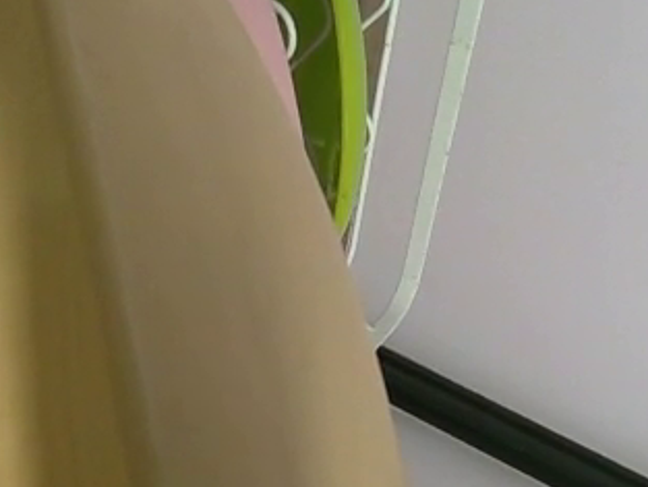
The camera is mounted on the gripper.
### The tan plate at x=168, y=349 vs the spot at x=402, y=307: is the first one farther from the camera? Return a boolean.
false

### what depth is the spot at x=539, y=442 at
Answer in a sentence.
The spot at x=539, y=442 has a depth from the camera of 23.8 inches.

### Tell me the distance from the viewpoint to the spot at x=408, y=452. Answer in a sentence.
Measured from the camera, the spot at x=408, y=452 is 23.9 inches away.

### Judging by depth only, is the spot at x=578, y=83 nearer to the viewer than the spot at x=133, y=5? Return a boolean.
false

